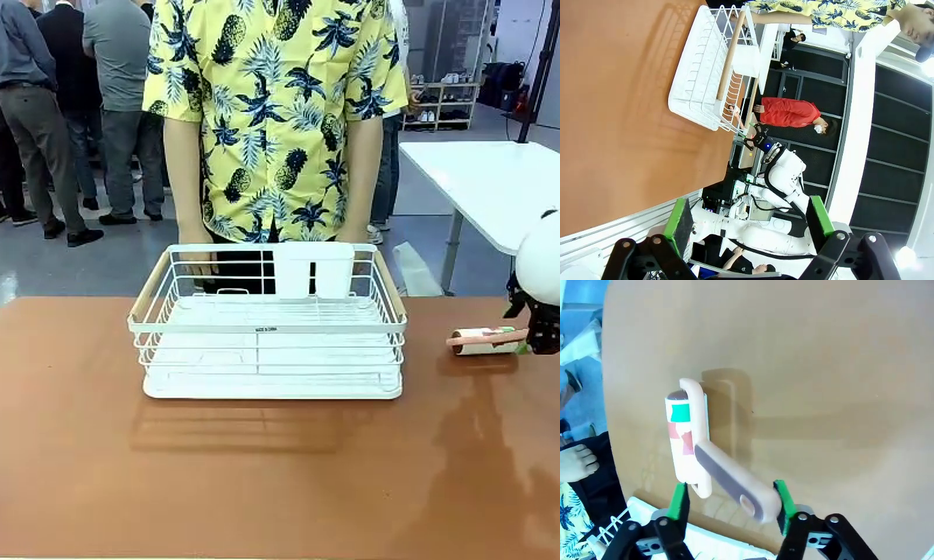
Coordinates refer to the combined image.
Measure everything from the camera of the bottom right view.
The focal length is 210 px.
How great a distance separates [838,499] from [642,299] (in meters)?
0.362

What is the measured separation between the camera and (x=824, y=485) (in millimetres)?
229

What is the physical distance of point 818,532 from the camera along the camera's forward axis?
103 mm

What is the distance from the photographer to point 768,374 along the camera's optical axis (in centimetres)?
20.5

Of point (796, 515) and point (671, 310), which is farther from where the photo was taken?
point (671, 310)

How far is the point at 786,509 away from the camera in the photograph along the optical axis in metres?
0.122

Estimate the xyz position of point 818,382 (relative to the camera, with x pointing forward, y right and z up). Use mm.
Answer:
(189, 67, 39)

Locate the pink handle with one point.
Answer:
[736,484]

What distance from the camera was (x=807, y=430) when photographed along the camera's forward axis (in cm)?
21.2

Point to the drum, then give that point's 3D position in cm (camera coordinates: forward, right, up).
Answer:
(683,443), at (20.2, -6.4, -1.9)

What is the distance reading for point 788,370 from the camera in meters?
0.195

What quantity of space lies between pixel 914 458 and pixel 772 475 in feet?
0.556

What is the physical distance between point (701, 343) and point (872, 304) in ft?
0.588

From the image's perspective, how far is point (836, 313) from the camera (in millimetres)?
156

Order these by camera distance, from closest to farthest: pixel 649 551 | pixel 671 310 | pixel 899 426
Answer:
1. pixel 649 551
2. pixel 899 426
3. pixel 671 310

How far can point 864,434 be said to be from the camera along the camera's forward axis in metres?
0.189

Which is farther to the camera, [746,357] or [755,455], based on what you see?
[755,455]

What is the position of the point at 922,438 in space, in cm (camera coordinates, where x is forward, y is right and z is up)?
(16.2, 18.0, -1.5)

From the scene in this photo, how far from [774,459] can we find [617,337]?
0.294 metres
